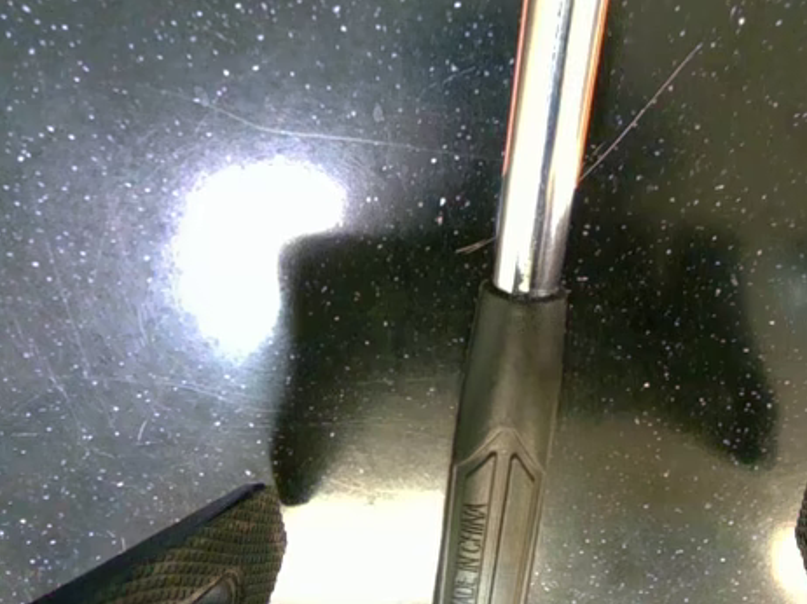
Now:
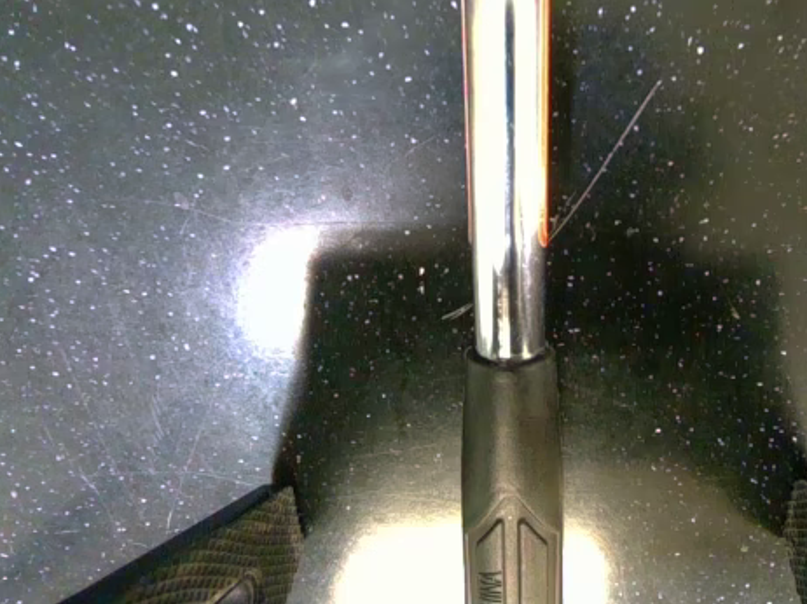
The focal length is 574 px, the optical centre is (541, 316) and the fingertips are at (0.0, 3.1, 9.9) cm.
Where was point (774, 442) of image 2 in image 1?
[750, 407]
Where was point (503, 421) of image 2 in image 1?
[513, 354]
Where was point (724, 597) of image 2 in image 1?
[682, 551]
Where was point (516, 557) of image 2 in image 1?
[503, 491]
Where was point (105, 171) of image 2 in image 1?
[121, 53]
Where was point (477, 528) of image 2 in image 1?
[469, 460]
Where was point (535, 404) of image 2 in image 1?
[545, 341]
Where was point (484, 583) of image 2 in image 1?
[468, 515]
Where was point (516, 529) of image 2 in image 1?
[508, 463]
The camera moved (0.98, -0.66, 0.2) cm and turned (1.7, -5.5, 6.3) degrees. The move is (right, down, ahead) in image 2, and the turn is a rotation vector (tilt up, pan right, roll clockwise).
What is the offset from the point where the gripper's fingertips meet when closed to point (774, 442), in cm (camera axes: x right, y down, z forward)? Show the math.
Match in image 1: (750, 407)
Lens distortion: small
Corrected for the turn = (750, 407) rotated by (-1.7, 5.5, -6.3) degrees = (826, 401)
Shift in x = 826 − 774 = 52 px
Pixels from centre = 826 − 541 = 285 px
Depth = (focal length × move right − pixels from centre × move ahead) / shift = (574 × 0.98 − 285 × 0.2) / 52 = (562.52 − 57) / 52 = 505.52 / 52 = 9.7 cm
Right of the camera = (x − centre x) × depth / focal length = (774 − 541) × 9.7 / 574 = 3.9 cm
Down from the camera = (y − centre y) × depth / focal length = (442 − 316) × 9.7 / 574 = 2.1 cm
Offset = (right, down, depth) − fingertips = (3.9, 2.1, 9.7) − (0.0, 3.1, 9.9) = (3.9, -1.0, -0.2) cm
Would the fingertips close on that exact spot? maybe
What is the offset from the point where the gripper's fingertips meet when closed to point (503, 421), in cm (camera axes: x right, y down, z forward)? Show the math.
Match in image 1: (513, 354)
Lens distortion: small
Corrected for the turn = (513, 354) rotated by (-1.7, 5.5, -6.3) degrees = (573, 371)
Shift in x = 573 − 503 = 70 px
Pixels from centre = 573 − 541 = 32 px
Depth = (focal length × move right − pixels from centre × move ahead) / shift = (574 × 0.98 − 32 × 0.2) / 70 = (562.52 − 6.4) / 70 = 556.12 / 70 = 7.9 cm
Right of the camera = (x − centre x) × depth / focal length = (503 − 541) × 7.9 / 574 = -0.5 cm
Down from the camera = (y − centre y) × depth / focal length = (421 − 316) × 7.9 / 574 = 1.4 cm
Offset = (right, down, depth) − fingertips = (-0.5, 1.4, 7.9) − (0.0, 3.1, 9.9) = (-0.5, -1.7, -2.0) cm
Would the fingertips close on that exact spot? no
